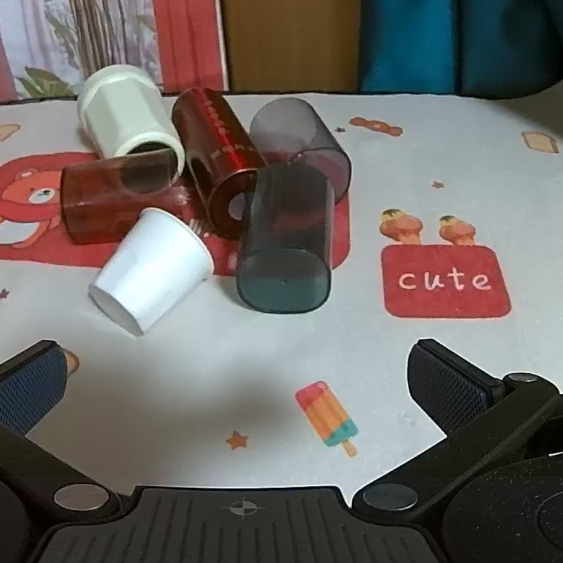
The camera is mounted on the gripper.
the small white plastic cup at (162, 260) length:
8.1 cm
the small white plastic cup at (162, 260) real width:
5.4 cm
